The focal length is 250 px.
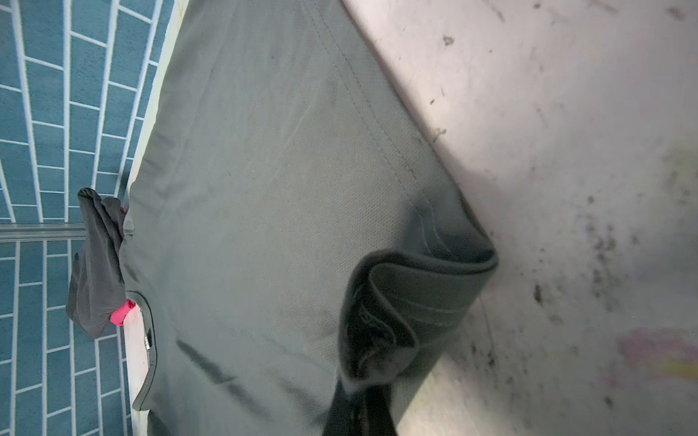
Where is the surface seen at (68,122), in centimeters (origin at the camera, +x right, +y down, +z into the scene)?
(-49.0, -15.6, 45.9)

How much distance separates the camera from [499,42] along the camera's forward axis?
0.279 ft

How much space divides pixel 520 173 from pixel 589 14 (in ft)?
0.139

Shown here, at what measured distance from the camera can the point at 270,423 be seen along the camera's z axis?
0.171 meters

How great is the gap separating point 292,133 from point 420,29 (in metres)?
0.087

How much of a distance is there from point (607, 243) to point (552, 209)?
0.015 metres

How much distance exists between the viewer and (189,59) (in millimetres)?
282

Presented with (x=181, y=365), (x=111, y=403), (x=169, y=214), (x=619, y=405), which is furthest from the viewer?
(x=111, y=403)

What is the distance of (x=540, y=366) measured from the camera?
75 millimetres

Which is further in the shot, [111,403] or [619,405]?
[111,403]

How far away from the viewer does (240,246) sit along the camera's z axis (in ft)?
0.670

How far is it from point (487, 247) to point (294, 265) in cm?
10.9

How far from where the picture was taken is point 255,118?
7.45 inches

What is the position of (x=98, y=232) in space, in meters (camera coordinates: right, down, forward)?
(-0.497, 0.027, 0.513)

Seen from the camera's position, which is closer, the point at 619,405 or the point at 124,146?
the point at 619,405

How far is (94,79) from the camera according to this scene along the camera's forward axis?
0.414 m

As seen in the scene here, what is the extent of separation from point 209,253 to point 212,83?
0.498 feet

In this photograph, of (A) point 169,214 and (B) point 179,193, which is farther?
(A) point 169,214

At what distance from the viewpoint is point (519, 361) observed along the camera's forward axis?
0.079 meters

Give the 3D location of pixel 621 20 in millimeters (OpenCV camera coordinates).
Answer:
(71, -49, 66)

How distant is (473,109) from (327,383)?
0.142 metres

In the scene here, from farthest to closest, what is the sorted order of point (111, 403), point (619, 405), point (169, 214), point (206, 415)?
point (111, 403), point (169, 214), point (206, 415), point (619, 405)

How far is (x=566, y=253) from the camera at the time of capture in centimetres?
7.2
